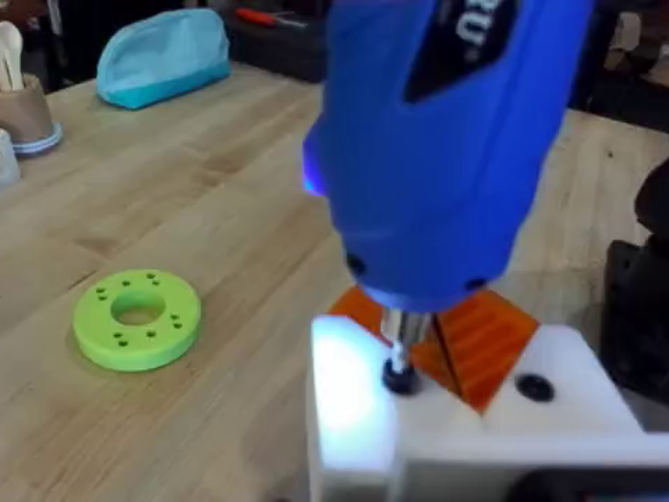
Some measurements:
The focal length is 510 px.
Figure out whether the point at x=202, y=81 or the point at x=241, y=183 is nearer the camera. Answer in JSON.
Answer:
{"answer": "point at x=241, y=183"}
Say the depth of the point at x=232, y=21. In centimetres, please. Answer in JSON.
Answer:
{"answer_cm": 81.2}
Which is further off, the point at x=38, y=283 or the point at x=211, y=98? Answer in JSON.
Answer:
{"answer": "point at x=211, y=98"}
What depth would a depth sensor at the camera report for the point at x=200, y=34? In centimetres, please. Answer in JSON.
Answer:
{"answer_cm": 70.8}
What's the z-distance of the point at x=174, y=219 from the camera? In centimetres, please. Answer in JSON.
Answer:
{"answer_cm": 47.2}
